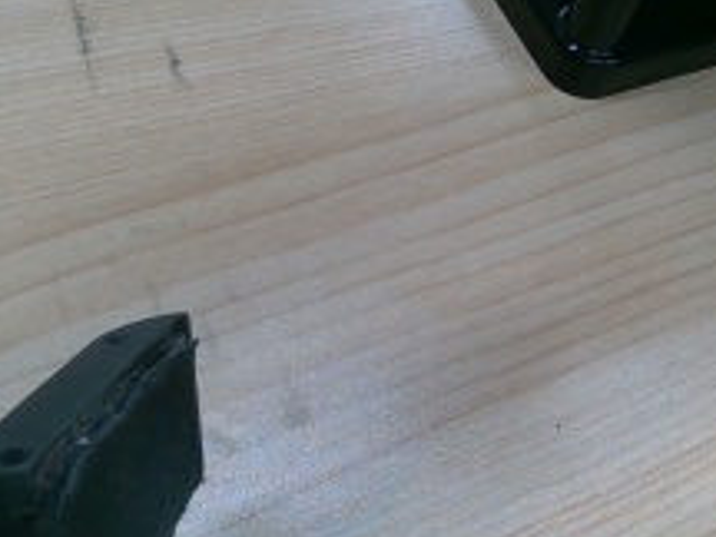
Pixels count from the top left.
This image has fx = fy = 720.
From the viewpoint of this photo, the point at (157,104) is 0.189 metres away.
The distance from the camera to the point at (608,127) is 0.194 metres.
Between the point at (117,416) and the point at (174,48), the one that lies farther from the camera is the point at (174,48).
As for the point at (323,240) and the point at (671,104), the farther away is the point at (671,104).
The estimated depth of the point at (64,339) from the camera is 0.157 metres.
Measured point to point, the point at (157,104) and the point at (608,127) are 0.119 metres apart.
